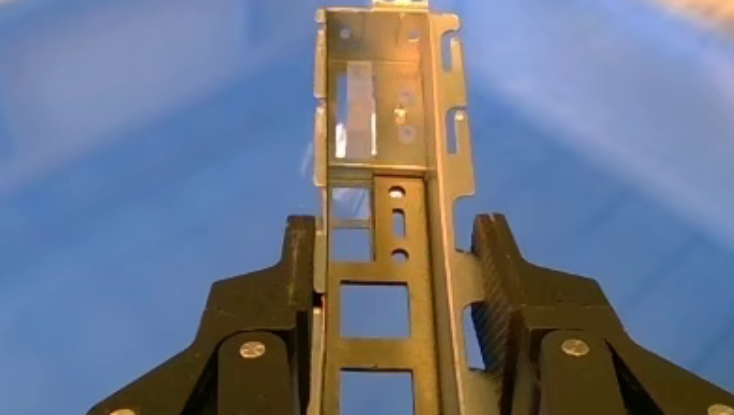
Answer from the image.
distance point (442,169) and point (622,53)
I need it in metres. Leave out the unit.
0.194
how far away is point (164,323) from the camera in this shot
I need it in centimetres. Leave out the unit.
27.7
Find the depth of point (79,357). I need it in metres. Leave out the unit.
0.265
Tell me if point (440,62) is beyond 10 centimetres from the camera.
Yes.
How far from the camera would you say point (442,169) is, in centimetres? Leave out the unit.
17.4
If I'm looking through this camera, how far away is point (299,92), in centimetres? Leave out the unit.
36.9
